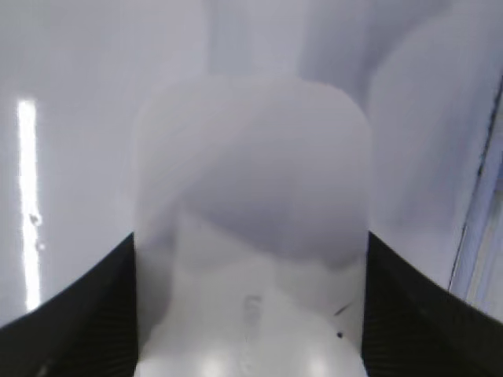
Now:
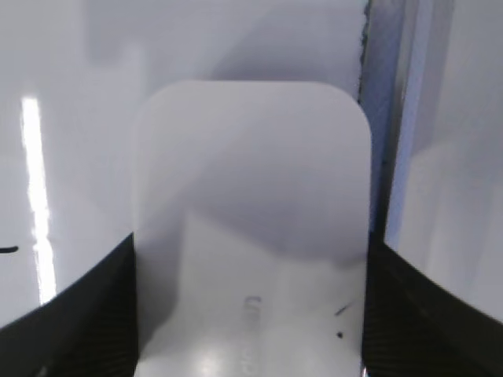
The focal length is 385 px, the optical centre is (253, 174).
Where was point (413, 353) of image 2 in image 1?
on the gripper
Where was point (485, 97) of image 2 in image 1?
out of view
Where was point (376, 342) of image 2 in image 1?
on the gripper
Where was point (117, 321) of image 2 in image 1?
on the gripper
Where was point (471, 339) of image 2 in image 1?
on the gripper
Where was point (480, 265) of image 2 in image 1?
out of view
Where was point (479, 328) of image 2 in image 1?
on the gripper
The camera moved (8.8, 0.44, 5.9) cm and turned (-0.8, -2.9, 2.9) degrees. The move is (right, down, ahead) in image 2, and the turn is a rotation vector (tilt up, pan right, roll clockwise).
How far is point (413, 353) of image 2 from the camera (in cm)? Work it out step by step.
Match in image 1: it moves with the camera, so can't triangulate
Estimated depth: about 7.8 cm
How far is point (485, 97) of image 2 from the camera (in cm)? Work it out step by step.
Match in image 1: out of view, so can't triangulate
Estimated depth: about 11.7 cm
